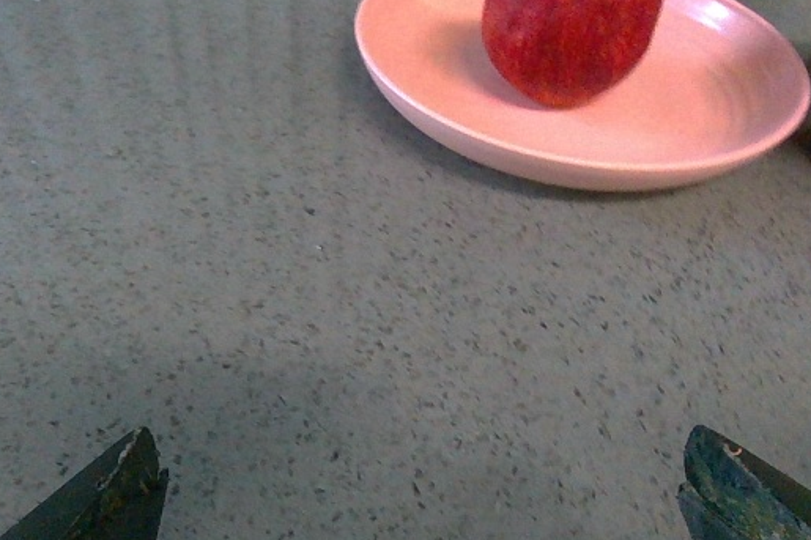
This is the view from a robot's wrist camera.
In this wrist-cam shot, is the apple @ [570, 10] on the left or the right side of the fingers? right
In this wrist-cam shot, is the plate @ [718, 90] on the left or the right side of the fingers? right
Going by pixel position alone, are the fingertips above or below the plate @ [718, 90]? below
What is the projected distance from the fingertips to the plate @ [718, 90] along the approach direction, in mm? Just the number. 224
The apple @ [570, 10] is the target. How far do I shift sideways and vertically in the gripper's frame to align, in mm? 74 right and 48 up
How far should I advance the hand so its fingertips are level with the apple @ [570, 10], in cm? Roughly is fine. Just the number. 18
